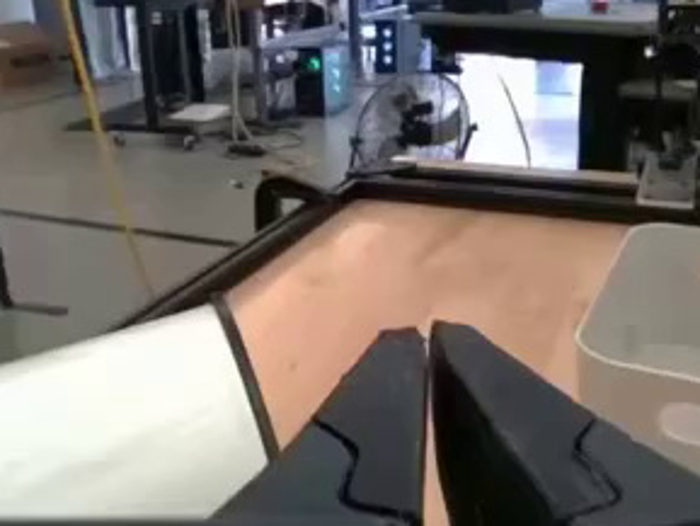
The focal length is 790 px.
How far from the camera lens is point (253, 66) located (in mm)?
4534

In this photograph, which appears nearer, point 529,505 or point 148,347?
point 529,505

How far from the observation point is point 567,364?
19.36 inches

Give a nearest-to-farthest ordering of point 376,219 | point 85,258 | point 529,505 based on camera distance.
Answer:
point 529,505 → point 376,219 → point 85,258

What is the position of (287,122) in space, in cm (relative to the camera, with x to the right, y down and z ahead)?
(-36.9, -82.5, 454.7)

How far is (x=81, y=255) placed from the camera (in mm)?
2861

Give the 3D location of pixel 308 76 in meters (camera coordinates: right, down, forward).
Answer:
(-0.241, -1.091, 4.519)

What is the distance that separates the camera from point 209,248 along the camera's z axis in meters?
2.824

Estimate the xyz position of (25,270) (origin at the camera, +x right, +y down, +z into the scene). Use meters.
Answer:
(-1.143, 0.023, 2.756)

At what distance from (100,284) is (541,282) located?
2.238m

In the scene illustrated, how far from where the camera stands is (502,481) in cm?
7.7

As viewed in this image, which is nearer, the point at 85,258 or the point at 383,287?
the point at 383,287

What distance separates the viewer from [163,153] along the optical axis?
13.517 feet

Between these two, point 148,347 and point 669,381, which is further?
point 669,381

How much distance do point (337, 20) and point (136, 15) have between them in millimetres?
1194

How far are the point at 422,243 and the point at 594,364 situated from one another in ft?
1.223

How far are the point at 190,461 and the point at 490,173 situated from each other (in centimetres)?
73.2

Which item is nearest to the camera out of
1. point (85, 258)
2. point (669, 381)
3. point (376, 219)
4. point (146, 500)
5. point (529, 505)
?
point (529, 505)

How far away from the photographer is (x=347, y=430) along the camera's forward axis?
7.4cm

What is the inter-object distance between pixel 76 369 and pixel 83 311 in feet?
7.889

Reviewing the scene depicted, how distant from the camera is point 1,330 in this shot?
7.620 feet

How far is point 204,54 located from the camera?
4.621 metres

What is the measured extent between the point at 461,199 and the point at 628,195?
0.162m
